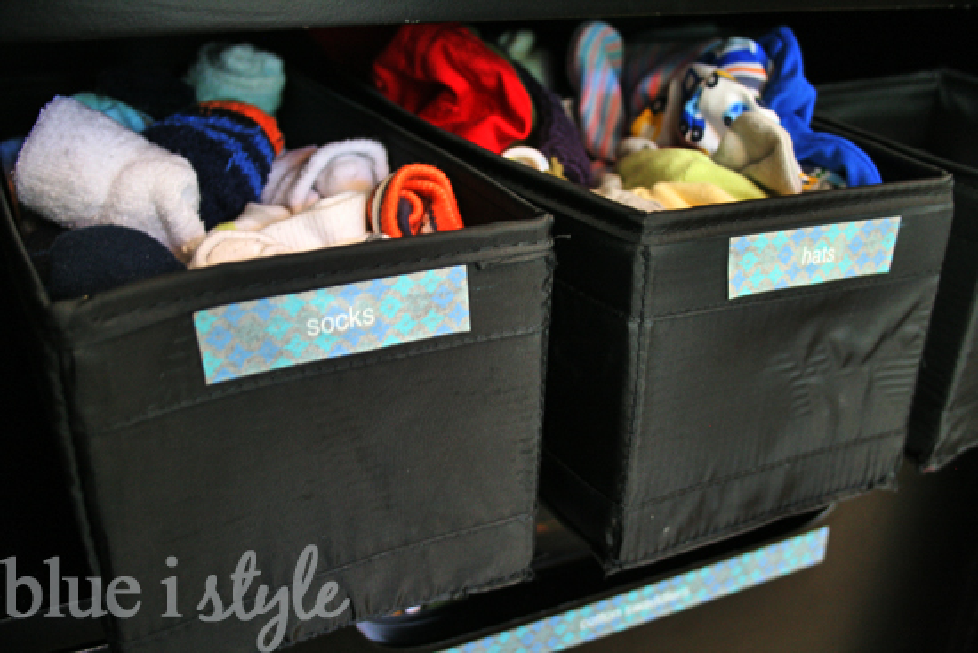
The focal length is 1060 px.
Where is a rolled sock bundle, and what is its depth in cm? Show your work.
Location: (107, 177)
Opposite edges: (25, 141), (203, 226)
Apparent size = √((203 - 25)² + (226 - 141)²) = 197 px
Actual size ≈ 8.5 cm
Depth = focal length · actual size / apparent size = 1060 · 8.5 / 197 = 45.7 cm
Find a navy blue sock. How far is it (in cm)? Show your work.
Location: (102, 260)
Opposite edges: (38, 267), (171, 253)
Apparent size = √((171 - 38)² + (267 - 253)²) = 134 px
Actual size ≈ 5.0 cm
Depth = focal length · actual size / apparent size = 1060 · 5.0 / 134 = 39.6 cm
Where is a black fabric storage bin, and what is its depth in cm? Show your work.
Location: (715, 360)
Opposite edges: (550, 370), (923, 338)
Apparent size = √((923 - 550)² + (370 - 338)²) = 374 px
Actual size ≈ 15.7 cm
Depth = focal length · actual size / apparent size = 1060 · 15.7 / 374 = 44.5 cm
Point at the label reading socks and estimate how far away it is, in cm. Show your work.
Location: (329, 322)
Opposite edges: (201, 347), (468, 294)
Apparent size = √((468 - 201)² + (347 - 294)²) = 272 px
Actual size ≈ 9.5 cm
Depth = focal length · actual size / apparent size = 1060 · 9.5 / 272 = 37.0 cm
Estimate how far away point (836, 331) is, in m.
0.452
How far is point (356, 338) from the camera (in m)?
0.377
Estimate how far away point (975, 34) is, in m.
0.631
